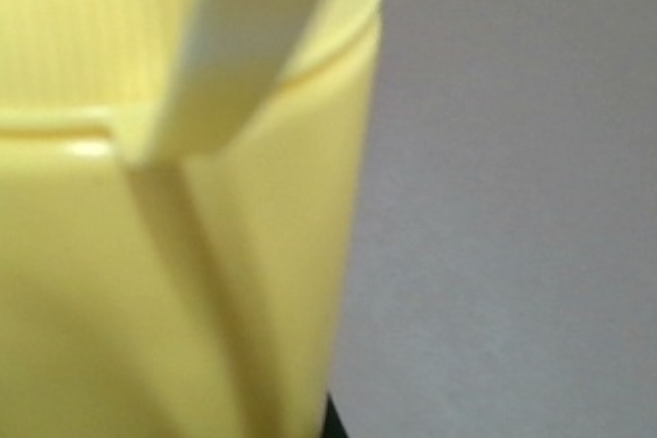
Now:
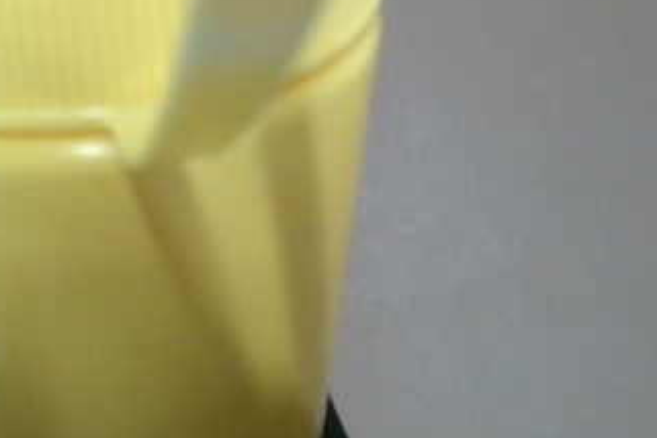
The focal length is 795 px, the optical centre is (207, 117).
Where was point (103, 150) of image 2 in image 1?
moved
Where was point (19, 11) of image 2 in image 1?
moved
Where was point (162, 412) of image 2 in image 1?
moved
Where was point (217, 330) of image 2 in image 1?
moved
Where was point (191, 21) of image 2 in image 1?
moved
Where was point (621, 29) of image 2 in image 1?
out of view
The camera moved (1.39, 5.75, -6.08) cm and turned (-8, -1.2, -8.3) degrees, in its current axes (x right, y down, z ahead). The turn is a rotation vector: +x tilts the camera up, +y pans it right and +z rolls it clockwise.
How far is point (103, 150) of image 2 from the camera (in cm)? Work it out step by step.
Match in image 1: it moved, so can't triangulate
Depth by eye ~ 6.9 cm
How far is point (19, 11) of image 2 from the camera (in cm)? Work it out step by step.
Match in image 1: it moved, so can't triangulate
Depth by eye ~ 6.3 cm
